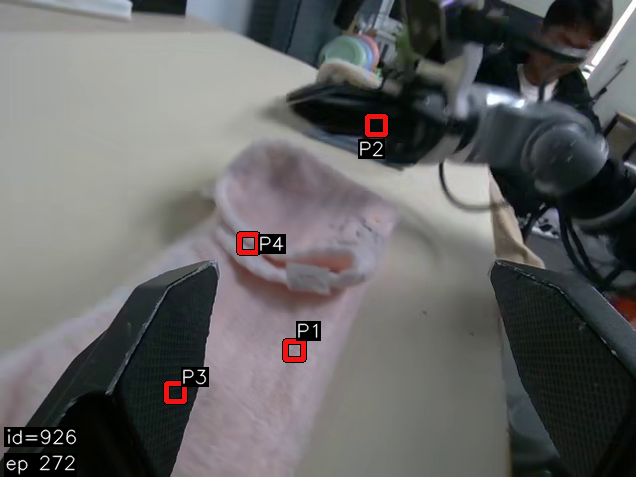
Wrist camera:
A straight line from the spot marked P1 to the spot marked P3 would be 5 inches long.
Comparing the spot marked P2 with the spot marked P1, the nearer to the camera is the spot marked P1.
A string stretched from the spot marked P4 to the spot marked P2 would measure 5 inches.
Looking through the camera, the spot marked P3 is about 3 inches away.
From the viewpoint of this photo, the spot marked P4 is 9 inches away.
